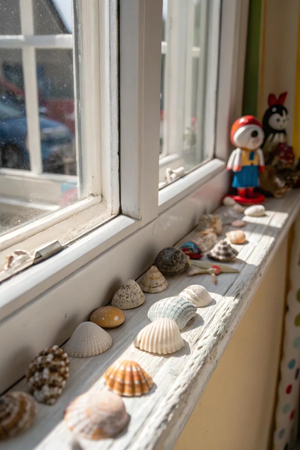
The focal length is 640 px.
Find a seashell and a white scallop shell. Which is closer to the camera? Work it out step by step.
Seashell: at (96, 414), depth ≈ 46.3 cm
White scallop shell: at (160, 337), depth ≈ 54.0 cm
Depths: 46.3 < 54.0
Answer: seashell
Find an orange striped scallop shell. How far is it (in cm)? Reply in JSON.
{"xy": [127, 379], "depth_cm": 49.7}
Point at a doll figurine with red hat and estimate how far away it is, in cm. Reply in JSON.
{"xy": [247, 158], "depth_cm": 90.5}
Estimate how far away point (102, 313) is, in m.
0.577
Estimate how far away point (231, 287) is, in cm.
65.4
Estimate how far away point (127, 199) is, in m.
0.651
